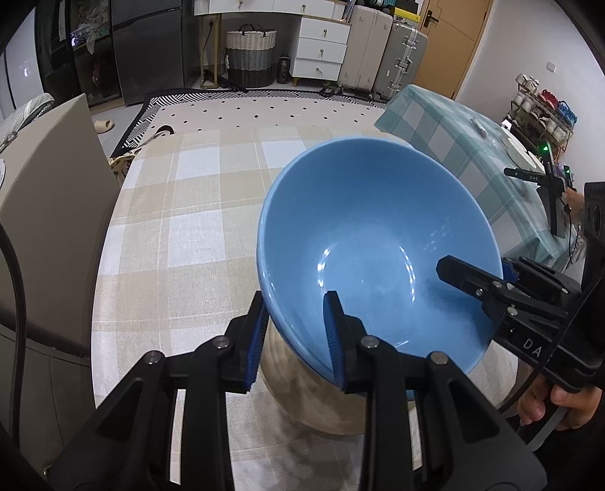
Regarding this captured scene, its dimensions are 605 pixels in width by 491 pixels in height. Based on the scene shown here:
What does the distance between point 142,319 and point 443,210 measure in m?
0.367

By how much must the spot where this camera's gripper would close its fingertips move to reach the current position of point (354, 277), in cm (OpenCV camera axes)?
(5.1, -0.1, 6.6)

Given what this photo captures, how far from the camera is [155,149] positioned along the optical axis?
0.407 m

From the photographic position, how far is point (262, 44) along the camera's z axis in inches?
62.72

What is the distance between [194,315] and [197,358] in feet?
0.671

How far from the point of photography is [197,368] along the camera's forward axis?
0.065 metres

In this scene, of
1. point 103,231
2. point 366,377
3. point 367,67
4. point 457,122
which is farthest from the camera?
point 367,67

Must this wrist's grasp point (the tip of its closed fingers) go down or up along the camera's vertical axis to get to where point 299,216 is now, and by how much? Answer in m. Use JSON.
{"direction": "up", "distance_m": 0.052}

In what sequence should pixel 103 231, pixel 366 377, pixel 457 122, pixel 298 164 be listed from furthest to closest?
pixel 457 122, pixel 103 231, pixel 298 164, pixel 366 377

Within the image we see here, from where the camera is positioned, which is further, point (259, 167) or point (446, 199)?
point (259, 167)

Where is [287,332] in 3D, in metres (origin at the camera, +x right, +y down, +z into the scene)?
(-0.005, 0.046, 0.107)

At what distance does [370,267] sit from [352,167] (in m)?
0.092

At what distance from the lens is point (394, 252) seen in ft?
0.694

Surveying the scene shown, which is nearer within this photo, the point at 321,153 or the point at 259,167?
the point at 321,153

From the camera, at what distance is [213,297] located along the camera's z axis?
26.5 cm

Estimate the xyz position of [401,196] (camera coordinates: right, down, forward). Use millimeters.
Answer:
(102, -42, 207)

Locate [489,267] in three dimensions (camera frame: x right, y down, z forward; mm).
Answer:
(175, 26, 153)

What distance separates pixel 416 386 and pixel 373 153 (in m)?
0.183

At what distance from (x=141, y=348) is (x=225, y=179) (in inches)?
11.98

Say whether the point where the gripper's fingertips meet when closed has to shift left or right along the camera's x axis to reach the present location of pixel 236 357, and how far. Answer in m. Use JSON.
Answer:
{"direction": "left", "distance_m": 0.023}

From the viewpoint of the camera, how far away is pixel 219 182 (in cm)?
37.9

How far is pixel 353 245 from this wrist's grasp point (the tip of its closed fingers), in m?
0.097

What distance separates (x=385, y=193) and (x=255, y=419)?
27.5 centimetres

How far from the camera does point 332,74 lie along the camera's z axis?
203.4 centimetres

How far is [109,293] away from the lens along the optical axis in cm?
23.2

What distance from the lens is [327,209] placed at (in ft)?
0.633

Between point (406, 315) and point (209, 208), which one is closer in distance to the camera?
point (406, 315)
